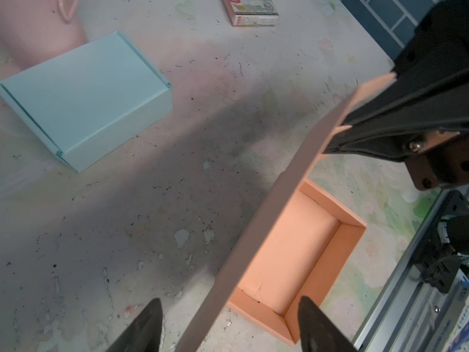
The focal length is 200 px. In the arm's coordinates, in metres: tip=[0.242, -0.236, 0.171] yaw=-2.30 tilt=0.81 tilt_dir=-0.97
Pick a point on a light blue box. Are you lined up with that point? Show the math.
Light blue box: pixel (87, 99)
Spot straight below the gripper: (194, 279)
Gap right in the image ~ -0.137 m
Gap up in the image ~ 0.189 m
Image right, in the arm's axes = (cos(yaw), sin(yaw)) = (cos(-2.30), sin(-2.30)) = (-0.666, -0.746)
Image up, in the arm's axes = (-sin(yaw), cos(yaw)) = (0.746, -0.666)
Move = gap right * image right + gap up * image up = -0.137 * (-0.666, -0.746) + 0.189 * (0.746, -0.666) = (0.232, -0.024) m
Goal = tip + move = (0.242, -0.236) + (0.232, -0.024) = (0.474, -0.260) m
Distance to move = sqrt(0.232**2 + (-0.024)**2) = 0.233 m
Lined up (within 0.02 m)? 0.233 >= 0.02, so no
